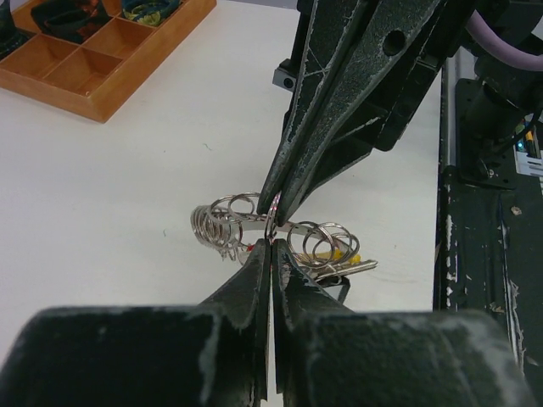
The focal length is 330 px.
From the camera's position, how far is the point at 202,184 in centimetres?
42.2

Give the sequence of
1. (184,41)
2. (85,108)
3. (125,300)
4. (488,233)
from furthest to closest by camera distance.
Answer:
(184,41), (85,108), (488,233), (125,300)

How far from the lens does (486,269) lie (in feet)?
1.174

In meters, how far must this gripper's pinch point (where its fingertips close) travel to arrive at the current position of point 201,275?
0.232

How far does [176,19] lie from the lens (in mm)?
544

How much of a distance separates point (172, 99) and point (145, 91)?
0.165 ft

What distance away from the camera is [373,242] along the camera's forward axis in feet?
1.241

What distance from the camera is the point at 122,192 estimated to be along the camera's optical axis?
41.6cm

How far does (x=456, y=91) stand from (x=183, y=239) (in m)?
0.449

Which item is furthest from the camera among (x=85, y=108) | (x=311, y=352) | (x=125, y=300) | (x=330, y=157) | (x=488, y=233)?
(x=85, y=108)

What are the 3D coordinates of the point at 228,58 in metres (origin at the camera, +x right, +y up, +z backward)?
(-0.081, 0.244, -0.555)

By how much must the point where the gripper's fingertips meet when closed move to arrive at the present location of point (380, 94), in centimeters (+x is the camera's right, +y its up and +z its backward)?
(5.1, 7.0, -0.5)

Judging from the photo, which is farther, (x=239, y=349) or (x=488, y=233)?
(x=488, y=233)

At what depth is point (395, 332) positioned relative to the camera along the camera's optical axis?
0.032m

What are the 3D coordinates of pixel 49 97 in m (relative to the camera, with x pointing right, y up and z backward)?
(-0.333, 0.154, -0.479)

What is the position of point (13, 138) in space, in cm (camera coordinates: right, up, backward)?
(-37.4, 9.1, -46.5)

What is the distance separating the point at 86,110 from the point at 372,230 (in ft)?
1.377

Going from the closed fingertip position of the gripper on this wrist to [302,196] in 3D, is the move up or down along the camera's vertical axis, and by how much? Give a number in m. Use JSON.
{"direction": "up", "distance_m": 0.022}

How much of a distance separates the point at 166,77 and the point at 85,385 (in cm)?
57.0

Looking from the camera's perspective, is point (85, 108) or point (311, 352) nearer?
point (311, 352)

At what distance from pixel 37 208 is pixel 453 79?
0.627 metres

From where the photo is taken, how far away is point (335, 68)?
4.95 inches

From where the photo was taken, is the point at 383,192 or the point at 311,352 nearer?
the point at 311,352

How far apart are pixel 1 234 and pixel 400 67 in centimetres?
46.1

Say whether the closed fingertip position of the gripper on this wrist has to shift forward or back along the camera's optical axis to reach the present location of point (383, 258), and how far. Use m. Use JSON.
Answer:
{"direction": "forward", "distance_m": 0.220}

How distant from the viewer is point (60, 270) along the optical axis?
1.191 feet

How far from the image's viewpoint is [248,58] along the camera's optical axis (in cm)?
55.4
